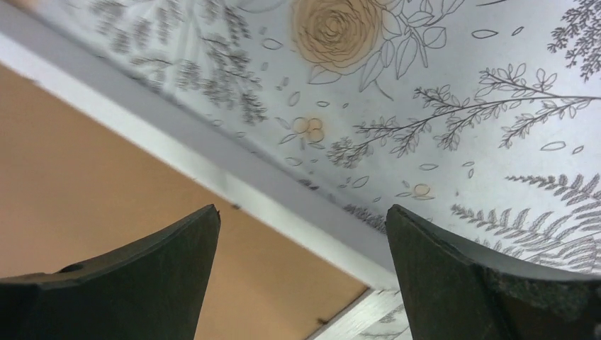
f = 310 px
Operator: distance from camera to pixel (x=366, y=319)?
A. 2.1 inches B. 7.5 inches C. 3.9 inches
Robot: B
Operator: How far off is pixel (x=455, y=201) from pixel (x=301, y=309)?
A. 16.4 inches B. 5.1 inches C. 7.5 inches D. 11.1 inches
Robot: B
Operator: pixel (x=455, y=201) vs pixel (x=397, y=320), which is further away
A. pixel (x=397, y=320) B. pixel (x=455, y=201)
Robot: A
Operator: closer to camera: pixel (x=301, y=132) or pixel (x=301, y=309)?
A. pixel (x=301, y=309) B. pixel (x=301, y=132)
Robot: B
